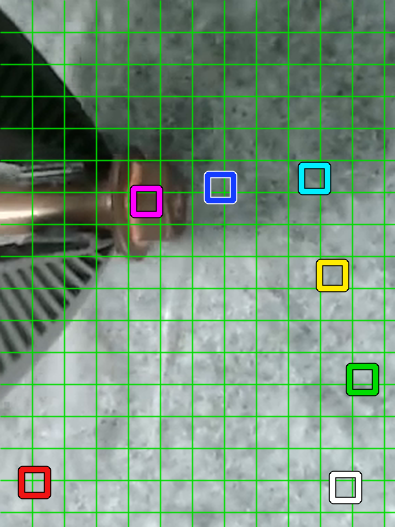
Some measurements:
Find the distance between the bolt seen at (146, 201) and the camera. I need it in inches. 4.4 inches
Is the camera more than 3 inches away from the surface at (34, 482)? Yes
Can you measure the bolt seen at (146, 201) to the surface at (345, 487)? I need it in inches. 3.0 inches
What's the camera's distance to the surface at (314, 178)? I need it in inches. 4.6 inches
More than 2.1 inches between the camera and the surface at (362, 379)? Yes
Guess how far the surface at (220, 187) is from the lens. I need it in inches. 4.7 inches
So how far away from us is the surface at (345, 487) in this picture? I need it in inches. 5.4 inches
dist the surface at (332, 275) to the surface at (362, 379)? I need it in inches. 0.9 inches
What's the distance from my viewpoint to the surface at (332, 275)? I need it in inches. 4.8 inches
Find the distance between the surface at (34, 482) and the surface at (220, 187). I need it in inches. 3.3 inches
